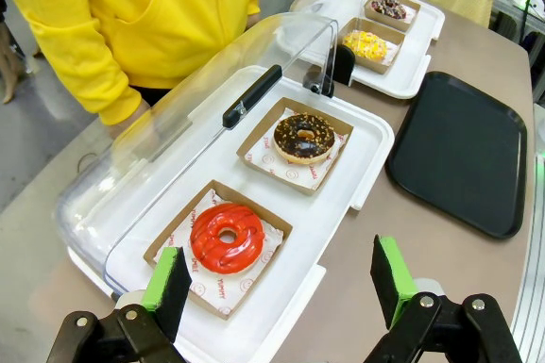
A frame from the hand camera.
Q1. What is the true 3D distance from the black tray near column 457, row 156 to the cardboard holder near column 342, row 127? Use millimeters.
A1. 221 millimeters.

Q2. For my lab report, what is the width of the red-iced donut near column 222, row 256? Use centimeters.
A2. 8.9 centimeters.

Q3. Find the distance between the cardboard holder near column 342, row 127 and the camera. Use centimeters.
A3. 53.9 centimeters.

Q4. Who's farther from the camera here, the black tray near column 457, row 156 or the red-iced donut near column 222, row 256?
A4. The black tray.

